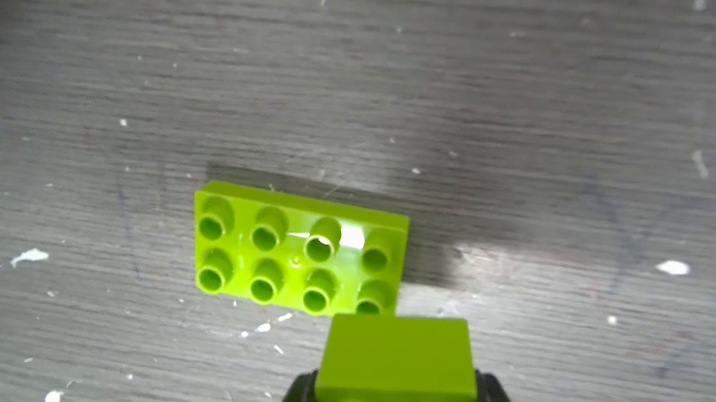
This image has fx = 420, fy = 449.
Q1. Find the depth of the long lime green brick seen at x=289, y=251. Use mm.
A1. 120 millimeters.

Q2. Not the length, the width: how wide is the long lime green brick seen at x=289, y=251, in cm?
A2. 3.1 centimeters.

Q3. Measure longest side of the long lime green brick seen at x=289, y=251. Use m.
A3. 0.059 meters.

